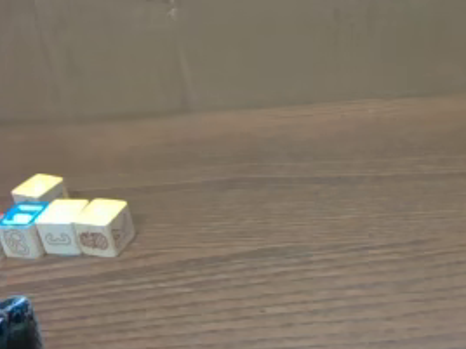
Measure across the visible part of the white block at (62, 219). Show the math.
Actual size ≈ 4.0 cm
Edges: (62, 200), (62, 254)
Size in the image = 254 − 200 = 54 px
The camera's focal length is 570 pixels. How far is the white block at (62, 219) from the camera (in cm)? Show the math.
Depth = focal length × actual size / size in the image = 570 × 4.0 / 54 = 42.2 cm
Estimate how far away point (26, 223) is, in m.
0.41
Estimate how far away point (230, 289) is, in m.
0.38
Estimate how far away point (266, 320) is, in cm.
34.6
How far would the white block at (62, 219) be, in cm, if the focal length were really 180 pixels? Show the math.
Depth = focal length × actual size / size in the image = 180 × 4.0 / 54 = 13.3 cm
